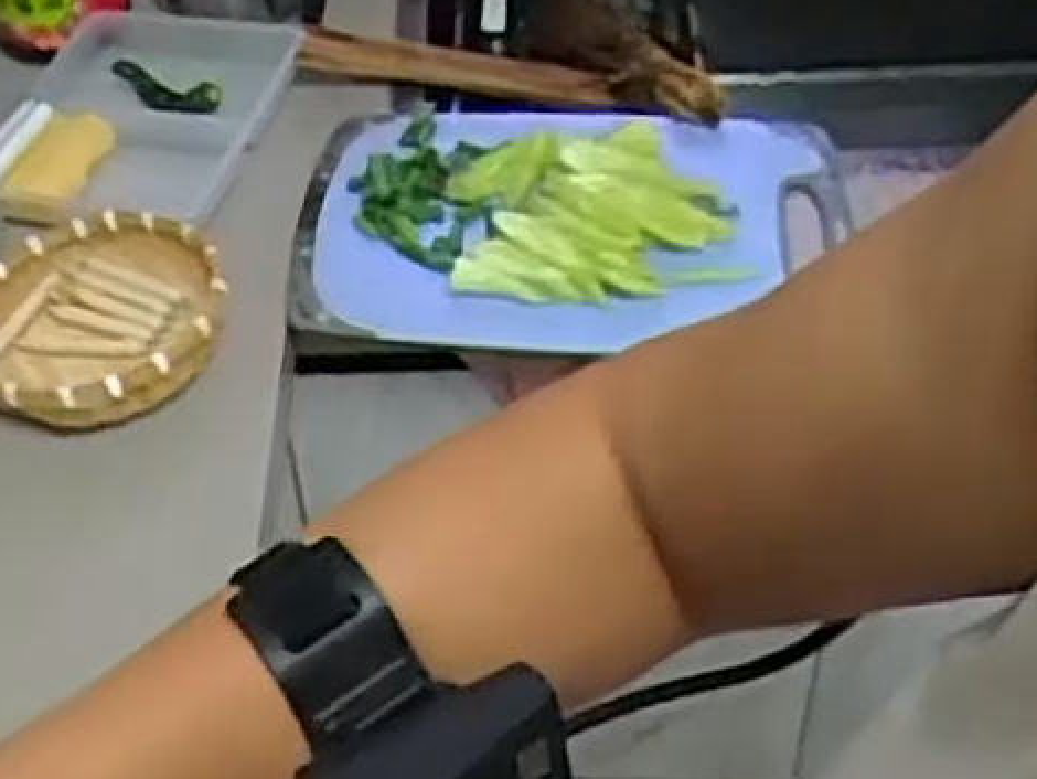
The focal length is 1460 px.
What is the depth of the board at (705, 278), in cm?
93.2
